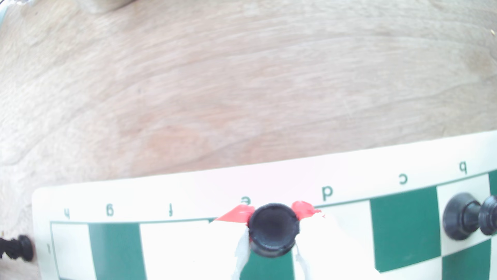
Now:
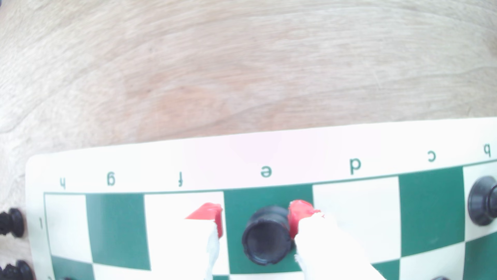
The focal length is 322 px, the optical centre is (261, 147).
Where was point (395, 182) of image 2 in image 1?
[367, 206]
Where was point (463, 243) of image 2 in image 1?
[439, 258]
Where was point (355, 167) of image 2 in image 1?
[327, 194]
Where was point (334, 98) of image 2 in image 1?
[306, 130]
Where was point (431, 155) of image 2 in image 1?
[402, 178]
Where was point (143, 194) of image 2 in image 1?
[139, 224]
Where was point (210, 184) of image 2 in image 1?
[196, 214]
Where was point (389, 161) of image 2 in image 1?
[361, 186]
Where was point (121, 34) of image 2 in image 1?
[112, 75]
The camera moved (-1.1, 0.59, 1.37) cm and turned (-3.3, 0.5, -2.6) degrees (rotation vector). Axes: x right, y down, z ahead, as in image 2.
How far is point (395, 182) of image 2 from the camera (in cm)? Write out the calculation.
Match in image 1: (367, 206)
Lens distortion: too large to triangulate
Depth ≈ 12.4 cm
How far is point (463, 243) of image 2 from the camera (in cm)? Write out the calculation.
Match in image 1: (439, 258)
Lens distortion: too large to triangulate
Depth ≈ 11.5 cm
